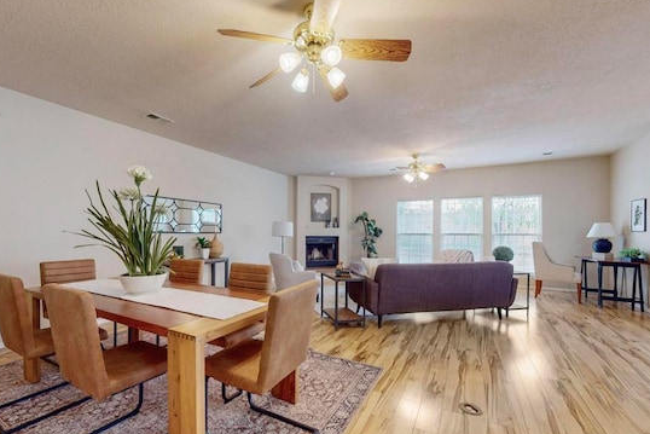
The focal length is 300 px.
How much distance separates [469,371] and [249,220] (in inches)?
185

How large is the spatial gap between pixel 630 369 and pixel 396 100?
3135 millimetres

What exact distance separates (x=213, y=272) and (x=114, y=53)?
3418 mm

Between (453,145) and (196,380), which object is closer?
(196,380)

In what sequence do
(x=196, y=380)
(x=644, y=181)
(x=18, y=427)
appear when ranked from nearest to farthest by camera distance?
1. (x=196, y=380)
2. (x=18, y=427)
3. (x=644, y=181)

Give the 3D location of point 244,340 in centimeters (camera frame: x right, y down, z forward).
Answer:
(-57, 88, 207)

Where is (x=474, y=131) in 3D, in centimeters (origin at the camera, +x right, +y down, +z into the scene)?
(197, -113, 431)

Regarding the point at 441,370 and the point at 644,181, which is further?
the point at 644,181

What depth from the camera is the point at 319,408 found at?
198 centimetres

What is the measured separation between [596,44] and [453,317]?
3186mm

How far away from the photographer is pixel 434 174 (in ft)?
23.6

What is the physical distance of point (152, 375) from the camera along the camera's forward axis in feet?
5.05

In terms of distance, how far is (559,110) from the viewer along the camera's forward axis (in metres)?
3.66

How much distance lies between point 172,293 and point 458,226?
6456 millimetres

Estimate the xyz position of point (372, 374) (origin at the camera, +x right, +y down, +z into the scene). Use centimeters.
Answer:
(38, 129, 247)

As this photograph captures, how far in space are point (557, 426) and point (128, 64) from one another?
397 centimetres

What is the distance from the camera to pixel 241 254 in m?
5.91

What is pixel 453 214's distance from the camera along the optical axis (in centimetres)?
714

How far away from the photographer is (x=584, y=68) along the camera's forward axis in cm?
273

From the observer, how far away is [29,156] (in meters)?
2.91

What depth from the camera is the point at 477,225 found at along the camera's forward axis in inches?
272

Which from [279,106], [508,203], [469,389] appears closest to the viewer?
[469,389]

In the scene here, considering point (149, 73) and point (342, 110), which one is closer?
point (149, 73)
